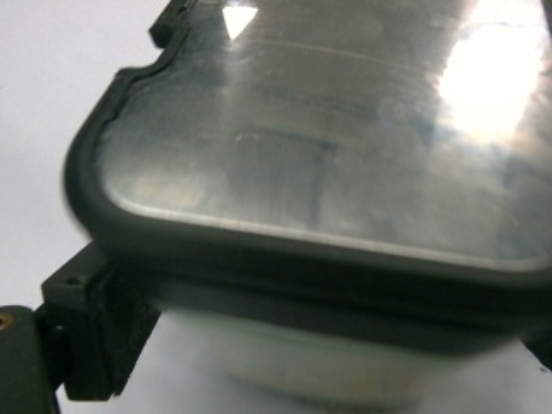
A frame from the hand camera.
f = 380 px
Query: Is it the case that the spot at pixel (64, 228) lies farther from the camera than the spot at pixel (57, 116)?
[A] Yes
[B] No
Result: B
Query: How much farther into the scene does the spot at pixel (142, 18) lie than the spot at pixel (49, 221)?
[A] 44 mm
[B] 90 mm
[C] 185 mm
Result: B
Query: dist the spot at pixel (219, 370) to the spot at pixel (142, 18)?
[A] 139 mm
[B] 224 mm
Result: B
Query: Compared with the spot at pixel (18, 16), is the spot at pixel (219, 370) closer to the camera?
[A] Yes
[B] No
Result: A
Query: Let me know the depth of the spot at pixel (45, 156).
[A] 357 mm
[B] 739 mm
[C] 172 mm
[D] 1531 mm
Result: C
